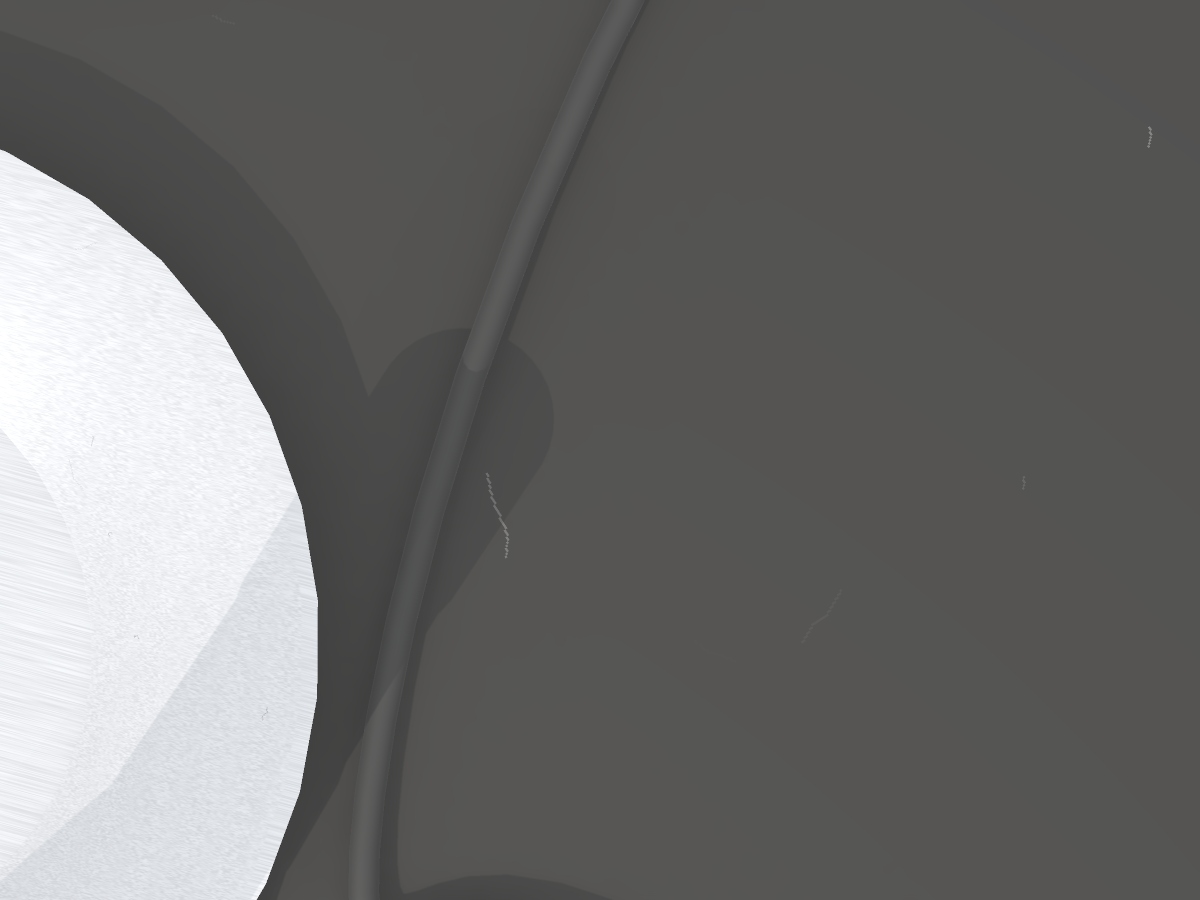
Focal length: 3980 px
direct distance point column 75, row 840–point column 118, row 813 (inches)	0.4
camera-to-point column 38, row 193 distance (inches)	32.0
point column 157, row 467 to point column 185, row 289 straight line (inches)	1.4
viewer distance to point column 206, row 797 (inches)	31.7
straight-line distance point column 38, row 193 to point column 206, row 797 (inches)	5.0
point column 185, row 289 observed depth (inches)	31.9
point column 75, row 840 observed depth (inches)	31.9
